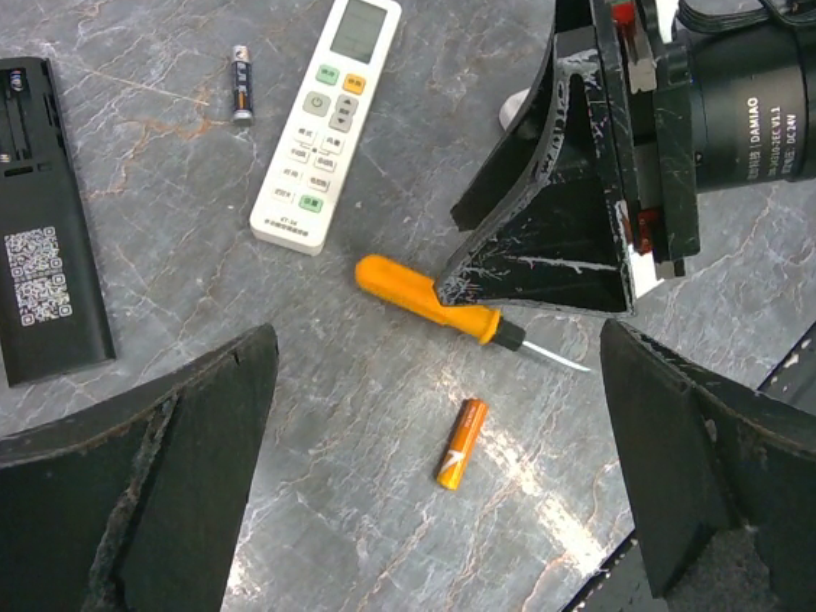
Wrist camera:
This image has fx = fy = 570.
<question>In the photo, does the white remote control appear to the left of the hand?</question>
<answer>yep</answer>
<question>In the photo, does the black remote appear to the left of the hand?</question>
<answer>yep</answer>
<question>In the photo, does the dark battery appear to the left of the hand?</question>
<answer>yep</answer>
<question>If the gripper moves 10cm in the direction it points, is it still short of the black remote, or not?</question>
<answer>nope</answer>
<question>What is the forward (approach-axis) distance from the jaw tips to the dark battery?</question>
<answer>17.6cm</answer>
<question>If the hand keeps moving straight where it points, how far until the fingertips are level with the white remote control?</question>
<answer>15.5cm</answer>
